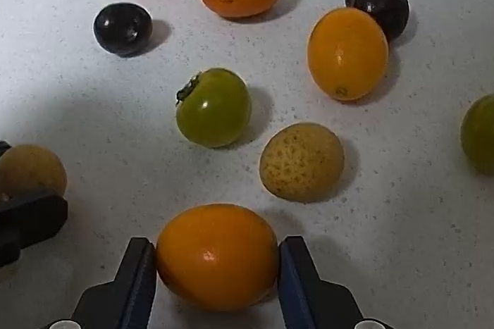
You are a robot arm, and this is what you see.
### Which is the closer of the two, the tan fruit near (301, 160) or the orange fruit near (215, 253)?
The orange fruit.

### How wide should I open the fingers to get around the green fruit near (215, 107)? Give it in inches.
1.0 in.

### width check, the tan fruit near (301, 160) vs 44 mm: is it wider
No.

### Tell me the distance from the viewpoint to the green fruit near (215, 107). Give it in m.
0.149 m.

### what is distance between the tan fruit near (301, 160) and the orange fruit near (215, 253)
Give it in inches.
1.7 in.

